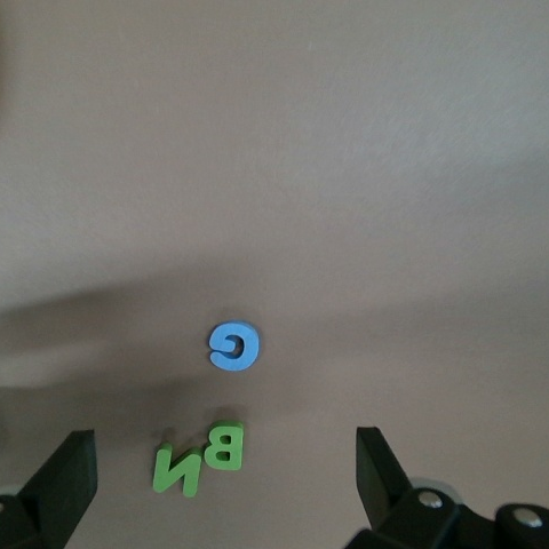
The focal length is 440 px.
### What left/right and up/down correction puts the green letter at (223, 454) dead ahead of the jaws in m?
Left 0.009 m / down 0.076 m

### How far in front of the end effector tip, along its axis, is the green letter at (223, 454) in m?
0.126 m

